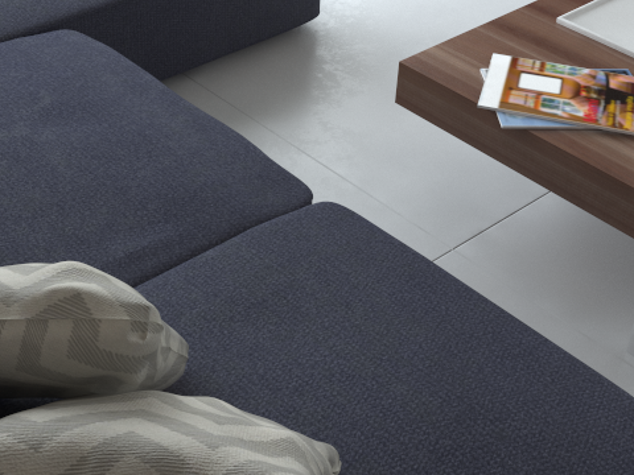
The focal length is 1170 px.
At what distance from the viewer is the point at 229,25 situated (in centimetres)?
293

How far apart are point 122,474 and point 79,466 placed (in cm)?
5

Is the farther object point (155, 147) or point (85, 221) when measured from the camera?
point (155, 147)

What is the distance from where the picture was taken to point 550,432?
1645 millimetres

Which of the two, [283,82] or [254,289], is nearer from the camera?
[254,289]

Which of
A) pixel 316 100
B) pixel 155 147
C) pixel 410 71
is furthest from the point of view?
pixel 316 100

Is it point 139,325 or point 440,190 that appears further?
point 440,190

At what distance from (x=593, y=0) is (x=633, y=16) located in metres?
0.11

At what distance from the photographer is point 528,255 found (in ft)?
8.07

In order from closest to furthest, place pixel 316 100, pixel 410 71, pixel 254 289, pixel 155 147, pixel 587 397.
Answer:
pixel 587 397, pixel 254 289, pixel 155 147, pixel 410 71, pixel 316 100

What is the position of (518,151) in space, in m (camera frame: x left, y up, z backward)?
(-0.38, 0.17, -2.25)

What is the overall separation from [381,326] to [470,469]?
0.97ft

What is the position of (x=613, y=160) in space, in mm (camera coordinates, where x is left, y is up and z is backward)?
(-538, 142, -2142)

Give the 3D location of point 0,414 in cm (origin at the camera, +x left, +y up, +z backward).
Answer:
(44, -24, -162)

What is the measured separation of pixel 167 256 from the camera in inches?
75.6

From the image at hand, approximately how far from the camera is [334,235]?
6.52 ft

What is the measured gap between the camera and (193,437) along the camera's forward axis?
4.05 ft

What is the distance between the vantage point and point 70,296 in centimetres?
132

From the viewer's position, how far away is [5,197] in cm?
199

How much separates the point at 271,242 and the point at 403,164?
81 centimetres

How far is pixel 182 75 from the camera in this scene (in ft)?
9.73

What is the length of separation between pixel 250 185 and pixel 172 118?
10.3 inches

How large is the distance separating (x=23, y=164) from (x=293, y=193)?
488 millimetres
